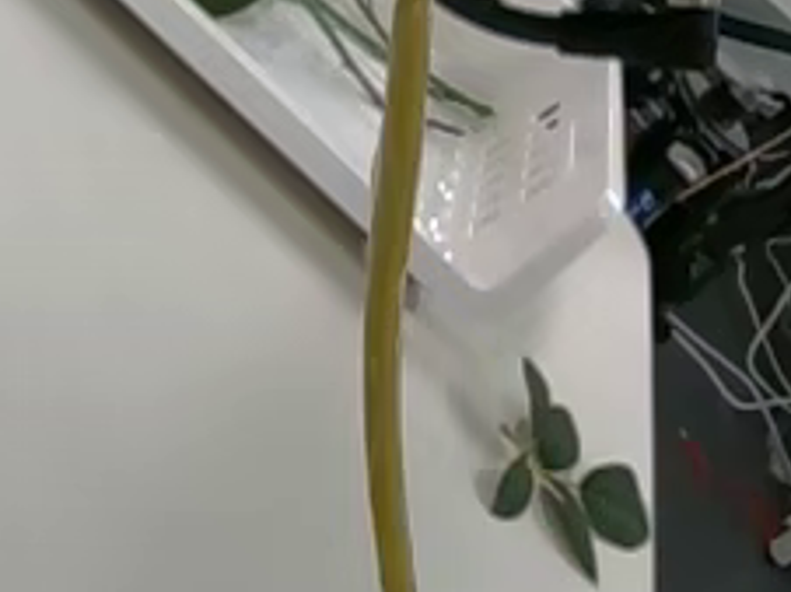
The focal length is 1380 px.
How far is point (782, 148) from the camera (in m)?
1.19
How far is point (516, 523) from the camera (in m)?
0.68
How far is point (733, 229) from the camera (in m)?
1.18
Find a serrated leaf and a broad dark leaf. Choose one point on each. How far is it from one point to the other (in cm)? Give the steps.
Serrated leaf: pixel (614, 502), depth ≈ 76.3 cm
Broad dark leaf: pixel (516, 488), depth ≈ 69.3 cm
Difference across the image ≈ 5.9 cm
Depth difference = 76.3 - 69.3 = 7.0 cm
Distance = √(difference across the image² + depth difference²) = √(5.9² + 7.0²) = 9.2 cm
